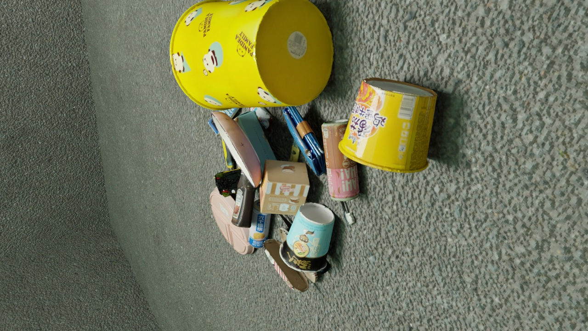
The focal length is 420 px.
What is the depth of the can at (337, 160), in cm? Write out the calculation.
Opposite edges: (336, 120), (345, 201)
Real span ~ 15.2 cm
Span in pixels = sqrt((345 - 336)**2 + (201 - 120)**2) = 81 px
Distance = focal length * real span / span in pixels = 420 * 15.2 / 81 = 78.8 cm
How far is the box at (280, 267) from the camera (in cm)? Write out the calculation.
Opposite edges: (270, 238), (305, 290)
Real span ~ 15.1 cm
Span in pixels = sqrt((305 - 270)**2 + (290 - 238)**2) = 63 px
Distance = focal length * real span / span in pixels = 420 * 15.1 / 63 = 100.7 cm
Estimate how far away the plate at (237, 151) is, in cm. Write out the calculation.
Opposite edges: (215, 111), (259, 185)
Real span ~ 19.2 cm
Span in pixels = sqrt((259 - 215)**2 + (185 - 111)**2) = 86 px
Distance = focal length * real span / span in pixels = 420 * 19.2 / 86 = 93.8 cm
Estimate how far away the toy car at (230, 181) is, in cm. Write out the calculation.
Opposite edges: (215, 175), (243, 175)
Real span ~ 7.7 cm
Span in pixels = 243 - 215 = 28 px
Distance = focal length * real span / span in pixels = 420 * 7.7 / 28 = 115.5 cm
